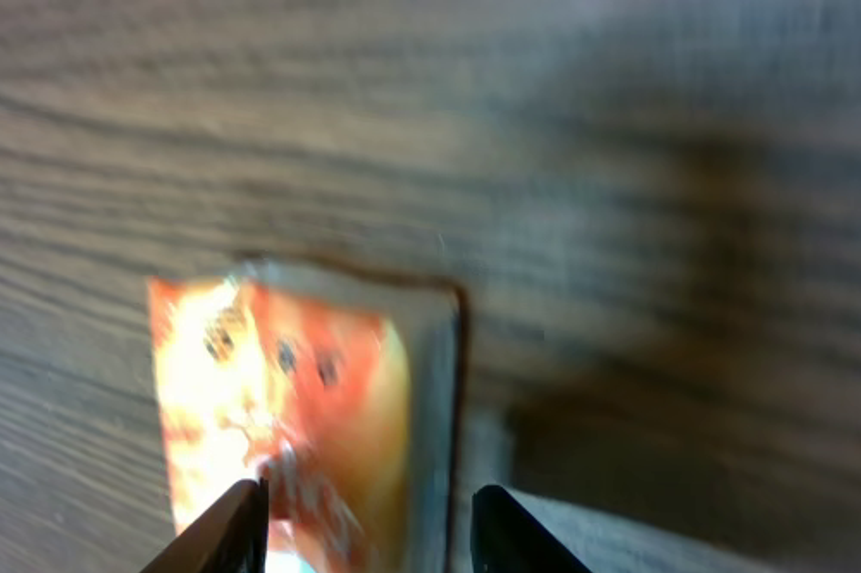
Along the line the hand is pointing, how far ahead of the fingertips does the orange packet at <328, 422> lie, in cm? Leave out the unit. 1.2
